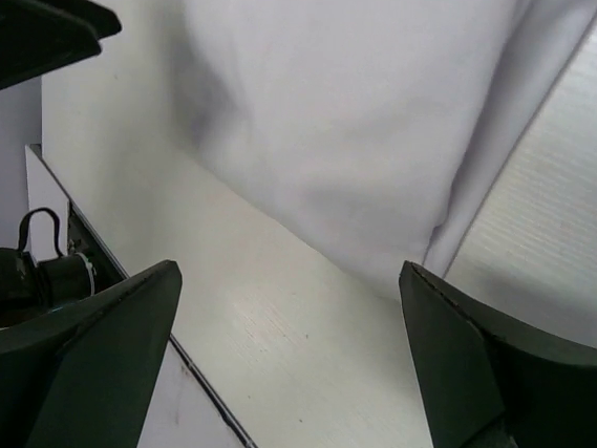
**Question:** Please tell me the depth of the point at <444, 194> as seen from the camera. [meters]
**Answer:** 0.192 m.

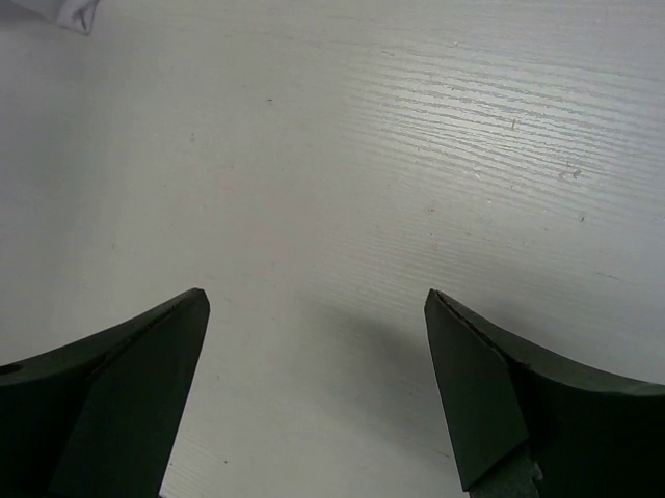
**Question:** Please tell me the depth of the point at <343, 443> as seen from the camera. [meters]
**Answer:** 0.274 m.

